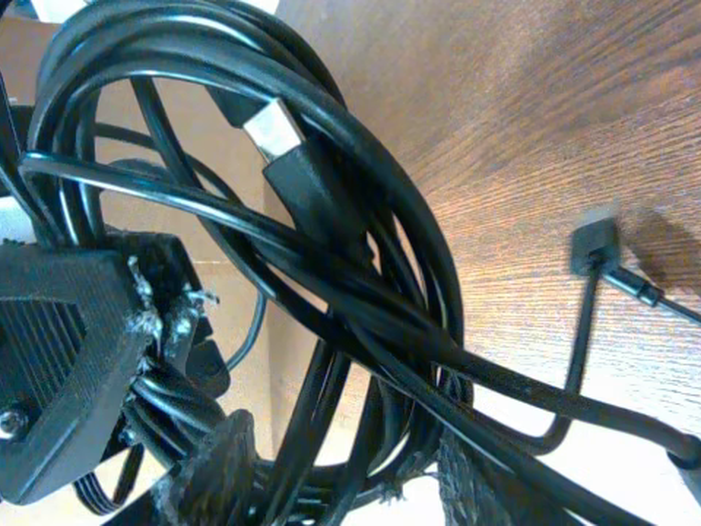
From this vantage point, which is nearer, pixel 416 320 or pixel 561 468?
pixel 416 320

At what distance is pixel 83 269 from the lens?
0.092 meters

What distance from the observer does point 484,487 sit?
0.216 ft

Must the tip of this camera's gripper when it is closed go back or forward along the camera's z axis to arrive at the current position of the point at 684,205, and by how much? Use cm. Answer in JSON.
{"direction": "forward", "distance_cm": 7.8}

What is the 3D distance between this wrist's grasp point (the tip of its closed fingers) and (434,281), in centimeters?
3.5

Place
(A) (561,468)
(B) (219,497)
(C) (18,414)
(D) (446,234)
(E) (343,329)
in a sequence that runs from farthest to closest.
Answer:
(D) (446,234) > (A) (561,468) > (C) (18,414) > (E) (343,329) > (B) (219,497)

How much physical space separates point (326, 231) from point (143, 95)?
0.047 metres

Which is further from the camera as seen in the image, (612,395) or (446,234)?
(446,234)

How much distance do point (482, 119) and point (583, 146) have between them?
0.081 meters

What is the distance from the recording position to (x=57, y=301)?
0.098 metres

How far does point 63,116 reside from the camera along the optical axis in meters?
0.094

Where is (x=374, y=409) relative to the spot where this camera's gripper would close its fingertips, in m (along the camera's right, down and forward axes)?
(0.005, -0.002, 0.010)

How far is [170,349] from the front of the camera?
0.349 ft

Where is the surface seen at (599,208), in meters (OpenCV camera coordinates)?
(0.110, -0.024, 0.207)

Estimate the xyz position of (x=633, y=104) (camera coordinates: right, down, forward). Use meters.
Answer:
(0.116, -0.065, 0.192)

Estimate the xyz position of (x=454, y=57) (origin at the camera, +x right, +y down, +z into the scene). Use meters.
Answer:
(0.069, -0.135, 0.310)

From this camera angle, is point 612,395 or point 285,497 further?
point 612,395

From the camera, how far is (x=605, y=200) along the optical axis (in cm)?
20.5

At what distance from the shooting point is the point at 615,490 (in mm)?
200

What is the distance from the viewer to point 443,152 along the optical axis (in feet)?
1.063

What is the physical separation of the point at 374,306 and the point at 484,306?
21.0cm

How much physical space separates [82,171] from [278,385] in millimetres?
740

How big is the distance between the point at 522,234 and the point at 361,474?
7.26 inches

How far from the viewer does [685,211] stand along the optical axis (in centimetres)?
17.2

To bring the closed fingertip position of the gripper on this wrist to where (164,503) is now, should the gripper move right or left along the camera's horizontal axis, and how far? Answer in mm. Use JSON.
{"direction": "left", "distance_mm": 23}

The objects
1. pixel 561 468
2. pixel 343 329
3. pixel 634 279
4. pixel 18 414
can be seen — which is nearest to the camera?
pixel 343 329
